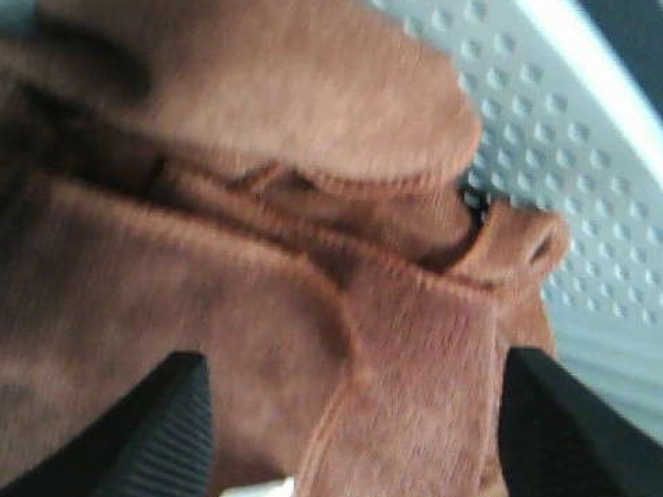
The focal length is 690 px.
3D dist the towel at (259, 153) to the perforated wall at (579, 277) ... 4.9 inches.
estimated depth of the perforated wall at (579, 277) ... 8.7 inches.
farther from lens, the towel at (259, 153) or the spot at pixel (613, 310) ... The spot at pixel (613, 310).
